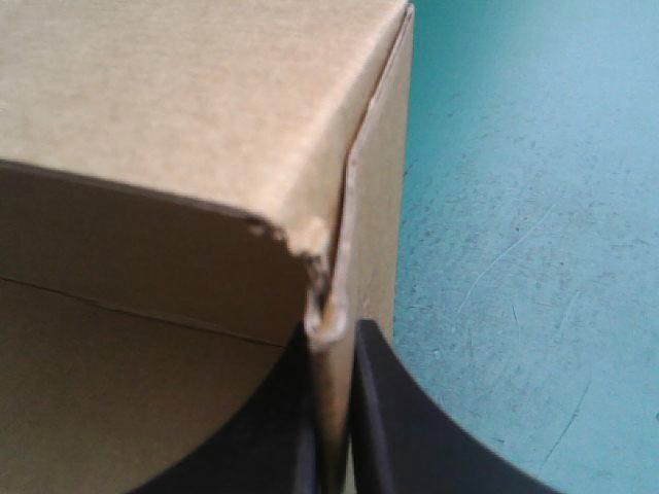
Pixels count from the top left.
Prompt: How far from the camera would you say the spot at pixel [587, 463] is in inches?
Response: 9.1

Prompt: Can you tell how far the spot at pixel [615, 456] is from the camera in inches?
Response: 9.1

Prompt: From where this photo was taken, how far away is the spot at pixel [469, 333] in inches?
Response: 10.7

